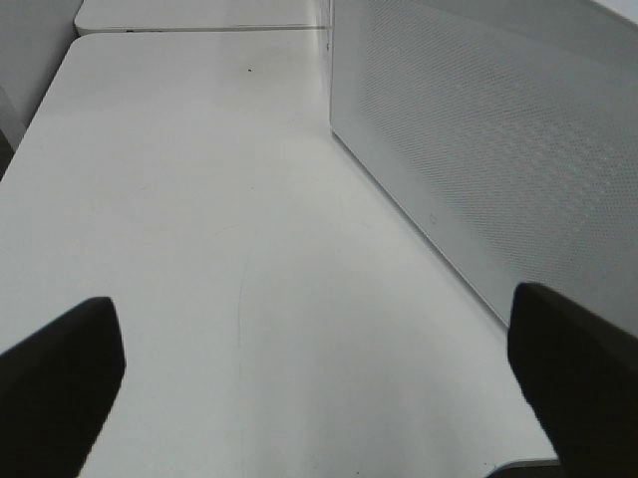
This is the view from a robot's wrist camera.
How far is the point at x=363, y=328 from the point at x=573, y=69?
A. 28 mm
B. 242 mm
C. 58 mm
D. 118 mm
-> B.
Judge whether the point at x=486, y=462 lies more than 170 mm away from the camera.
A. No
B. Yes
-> B.
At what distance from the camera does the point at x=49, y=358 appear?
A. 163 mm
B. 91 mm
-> B.
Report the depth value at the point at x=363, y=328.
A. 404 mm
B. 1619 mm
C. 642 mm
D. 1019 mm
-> A.
